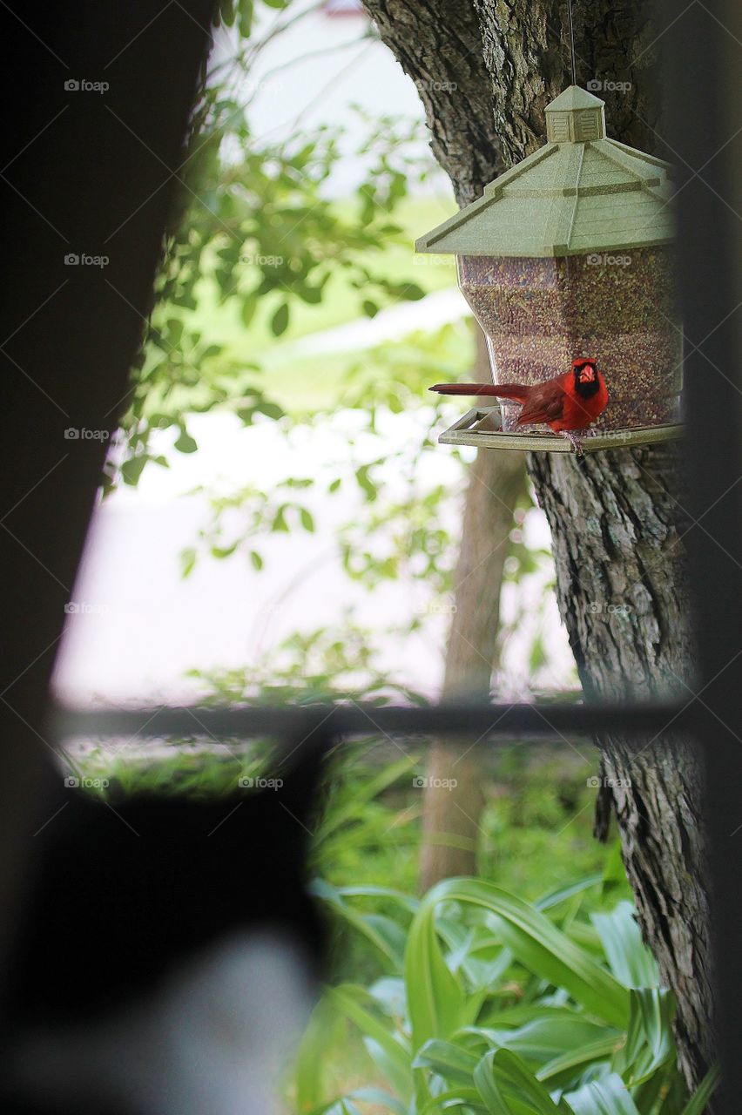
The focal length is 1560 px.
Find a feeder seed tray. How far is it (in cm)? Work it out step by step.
Location: (507, 439)
Opposite edges: (442, 433), (678, 437)
Apparent size = √((678 − 442)² + (437 − 433)²) = 236 px
Physical size ≈ 24.8 cm
Distance = focal length × physical size ÷ apparent size = 1560 × 24.8 ÷ 236 = 163.9 cm
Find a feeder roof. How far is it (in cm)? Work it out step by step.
Location: (566, 194)
Opposite edges: (414, 246), (666, 163)
Apparent size = √((666 − 414)² + (246 − 163)²) = 265 px
Physical size ≈ 27.2 cm
Distance = focal length × physical size ÷ apparent size = 1560 × 27.2 ÷ 265 = 160.1 cm
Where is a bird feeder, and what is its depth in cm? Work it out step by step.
Location: (573, 279)
Opposite edges: (559, 95), (586, 449)
Apparent size = √((586 − 559)² + (449 − 95)²) = 355 px
Physical size ≈ 37.3 cm
Distance = focal length × physical size ÷ apparent size = 1560 × 37.3 ÷ 355 = 163.9 cm
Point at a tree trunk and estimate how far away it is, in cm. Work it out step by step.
Location: (469, 657)
Opposite edges: (438, 880), (478, 327)
Apparent size = √((478 − 438)² + (880 − 327)²) = 554 px
Physical size ≈ 98.8 cm
Distance = focal length × physical size ÷ apparent size = 1560 × 98.8 ÷ 554 = 278.2 cm
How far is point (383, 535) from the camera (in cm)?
306.8
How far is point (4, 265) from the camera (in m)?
2.175
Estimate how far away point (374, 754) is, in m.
3.006
